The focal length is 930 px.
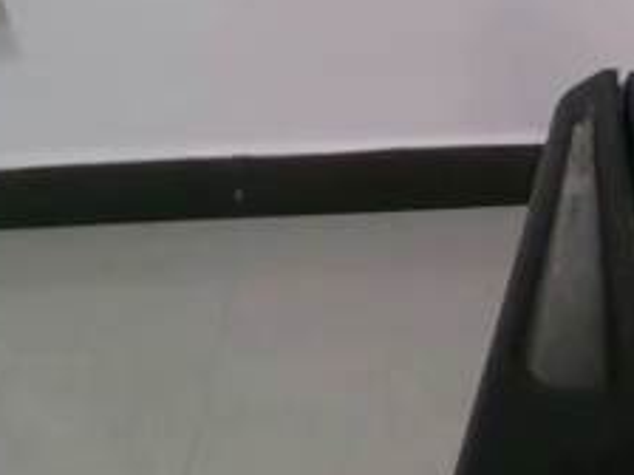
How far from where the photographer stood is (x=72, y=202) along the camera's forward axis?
96.1 cm

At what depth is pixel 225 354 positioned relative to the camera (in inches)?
34.43

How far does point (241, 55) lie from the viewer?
846 millimetres

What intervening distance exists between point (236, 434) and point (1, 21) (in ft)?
1.312

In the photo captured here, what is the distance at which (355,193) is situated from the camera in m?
0.926

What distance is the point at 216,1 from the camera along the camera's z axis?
810 millimetres

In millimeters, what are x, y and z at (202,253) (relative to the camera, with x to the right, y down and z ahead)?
(-106, 13, 952)

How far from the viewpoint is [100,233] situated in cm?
98.5

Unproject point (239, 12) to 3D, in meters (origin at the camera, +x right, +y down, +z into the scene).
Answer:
(-0.066, -0.195, 0.816)

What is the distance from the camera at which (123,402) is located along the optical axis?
0.861 metres

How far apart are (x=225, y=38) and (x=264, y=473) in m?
0.369

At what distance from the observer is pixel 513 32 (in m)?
0.801

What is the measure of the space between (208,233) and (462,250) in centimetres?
25.3

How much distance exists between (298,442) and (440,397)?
12.2 centimetres

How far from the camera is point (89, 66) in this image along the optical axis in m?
0.868

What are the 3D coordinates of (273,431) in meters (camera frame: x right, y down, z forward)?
(-0.033, 0.160, 0.817)

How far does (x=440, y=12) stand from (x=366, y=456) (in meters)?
0.381

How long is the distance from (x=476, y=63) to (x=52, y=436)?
47.7cm
